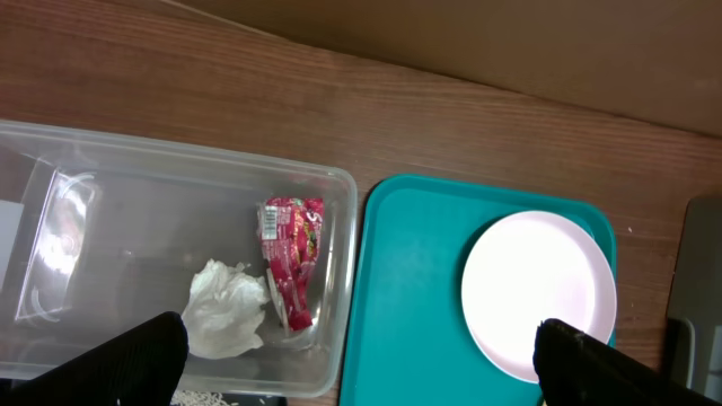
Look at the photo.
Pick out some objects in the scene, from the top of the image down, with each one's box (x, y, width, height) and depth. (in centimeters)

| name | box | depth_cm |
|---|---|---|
| clear plastic bin | [0, 121, 358, 276] | 37.8 |
| teal tray | [340, 175, 276, 231] | 40.1 |
| red snack wrapper | [258, 197, 66, 133] | 37.8 |
| pink plate | [461, 211, 156, 171] | 43.0 |
| crumpled white tissue | [182, 259, 88, 101] | 33.1 |

